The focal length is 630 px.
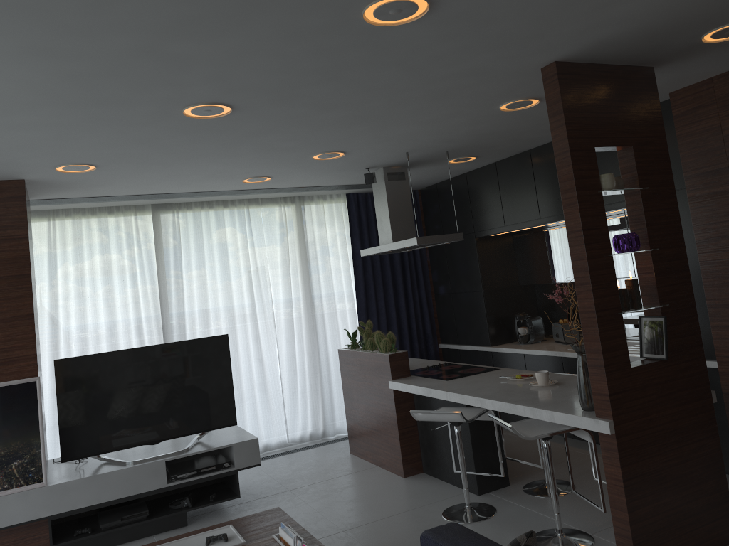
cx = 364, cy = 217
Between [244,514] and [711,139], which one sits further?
[244,514]

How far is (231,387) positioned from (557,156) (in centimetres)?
309

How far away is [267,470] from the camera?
5617 millimetres

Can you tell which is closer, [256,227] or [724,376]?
[724,376]

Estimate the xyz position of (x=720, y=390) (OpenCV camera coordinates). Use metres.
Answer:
(2.34, 1.14, 4.14)

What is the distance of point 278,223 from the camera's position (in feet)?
21.9

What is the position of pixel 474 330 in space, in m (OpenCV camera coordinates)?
(1.15, 1.19, 6.55)

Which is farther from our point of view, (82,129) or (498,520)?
(498,520)

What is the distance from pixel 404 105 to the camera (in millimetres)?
3677

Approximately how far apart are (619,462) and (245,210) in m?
4.47

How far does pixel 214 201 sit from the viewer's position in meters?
6.39

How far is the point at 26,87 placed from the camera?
2.66 metres

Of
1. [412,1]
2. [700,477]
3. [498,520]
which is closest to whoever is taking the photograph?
[412,1]

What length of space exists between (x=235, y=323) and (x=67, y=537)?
249cm

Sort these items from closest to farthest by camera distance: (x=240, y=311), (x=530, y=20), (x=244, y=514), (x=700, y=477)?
(x=530, y=20), (x=700, y=477), (x=244, y=514), (x=240, y=311)

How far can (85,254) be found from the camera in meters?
5.85

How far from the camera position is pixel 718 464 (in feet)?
10.7

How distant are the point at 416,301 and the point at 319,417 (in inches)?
66.0

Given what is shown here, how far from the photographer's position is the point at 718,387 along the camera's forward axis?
13.6ft

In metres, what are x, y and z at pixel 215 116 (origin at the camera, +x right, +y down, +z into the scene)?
(-0.81, -0.55, 3.41)

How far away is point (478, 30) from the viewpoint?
8.73ft

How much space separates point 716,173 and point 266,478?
4201mm

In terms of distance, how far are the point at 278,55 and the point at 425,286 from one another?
195 inches
